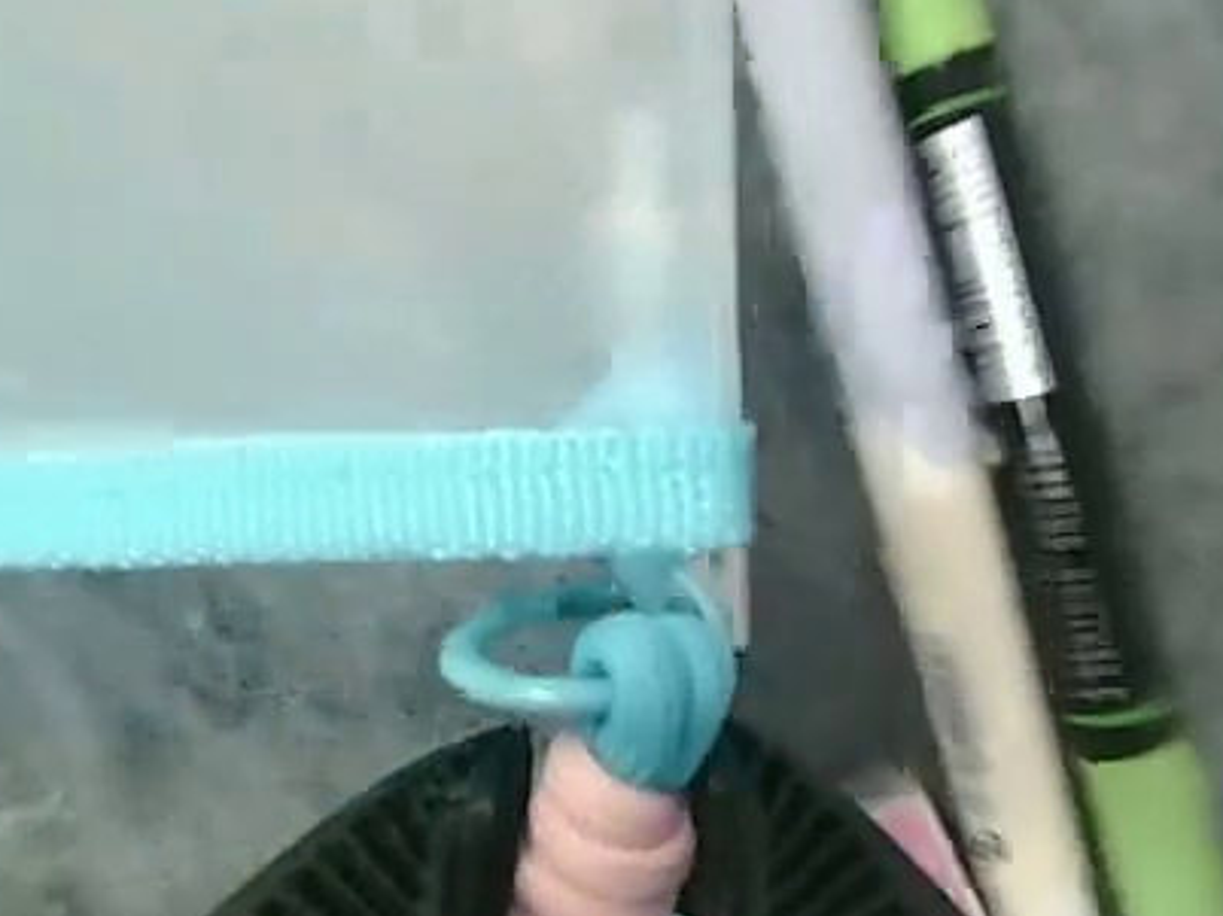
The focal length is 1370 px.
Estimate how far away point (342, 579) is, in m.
0.153
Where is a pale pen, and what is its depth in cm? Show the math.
Pixel: (886, 430)
Edge pixels: (847, 427), (968, 395)
Span in pixels = √((968 - 847)² + (427 - 395)²) = 125 px
Physical span ≈ 1.4 cm
Depth = focal length × physical span / span in pixels = 1370 × 1.4 / 125 = 15.3 cm
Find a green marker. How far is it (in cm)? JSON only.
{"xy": [1026, 430], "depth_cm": 14.5}
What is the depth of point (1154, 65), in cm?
14.5
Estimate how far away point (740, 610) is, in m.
0.152
